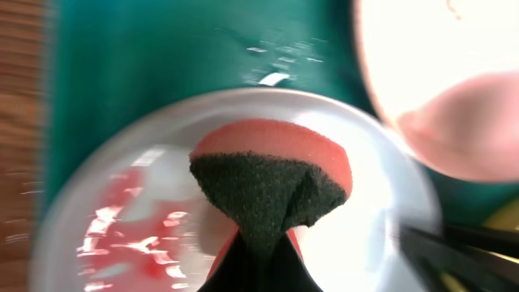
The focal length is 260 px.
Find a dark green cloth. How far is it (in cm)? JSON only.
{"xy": [144, 53], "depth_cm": 11.0}
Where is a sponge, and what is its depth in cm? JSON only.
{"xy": [271, 171], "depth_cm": 7.5}
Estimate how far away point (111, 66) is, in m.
0.109
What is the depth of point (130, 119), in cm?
11.6
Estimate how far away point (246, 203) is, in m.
0.075
